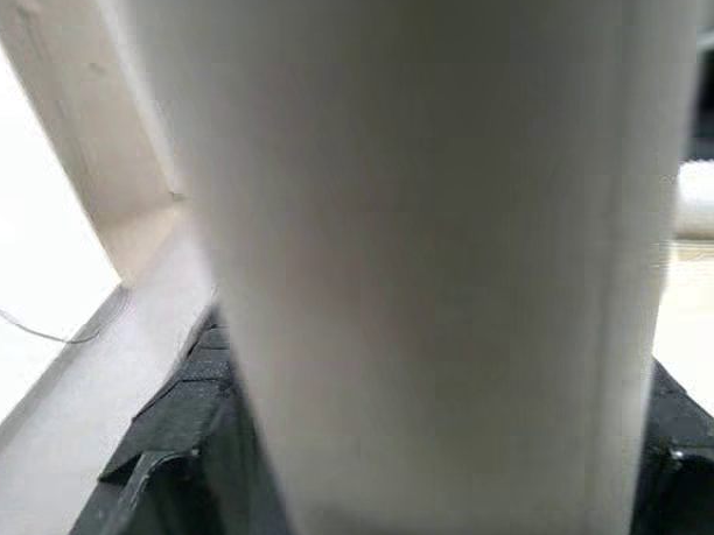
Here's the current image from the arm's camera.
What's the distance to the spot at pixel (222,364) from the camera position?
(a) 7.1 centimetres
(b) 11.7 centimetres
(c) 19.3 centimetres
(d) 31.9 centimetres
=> a
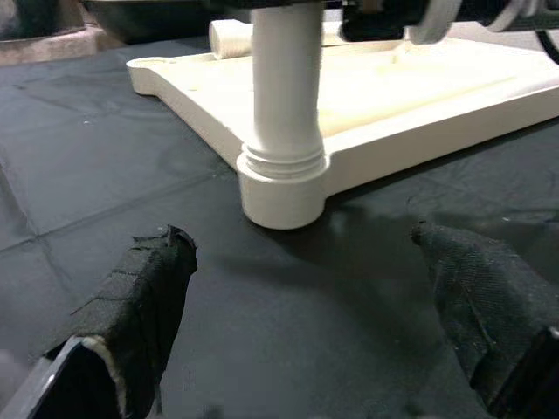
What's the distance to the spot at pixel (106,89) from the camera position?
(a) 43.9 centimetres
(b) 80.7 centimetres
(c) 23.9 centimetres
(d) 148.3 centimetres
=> a
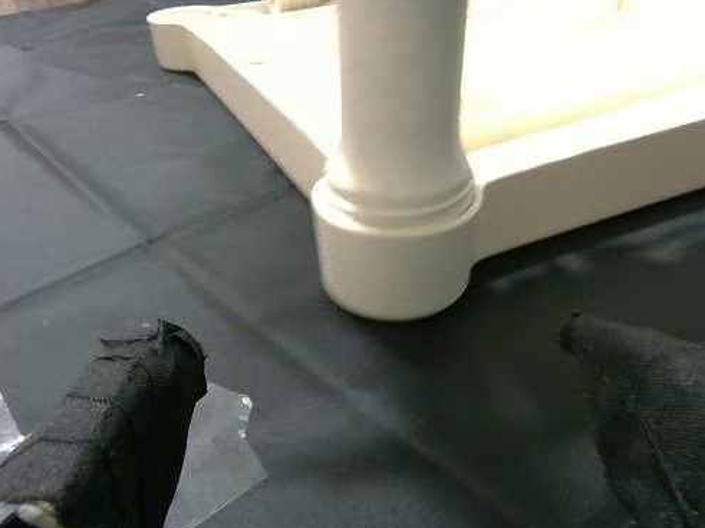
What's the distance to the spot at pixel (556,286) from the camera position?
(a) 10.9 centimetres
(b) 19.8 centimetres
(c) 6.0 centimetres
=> b
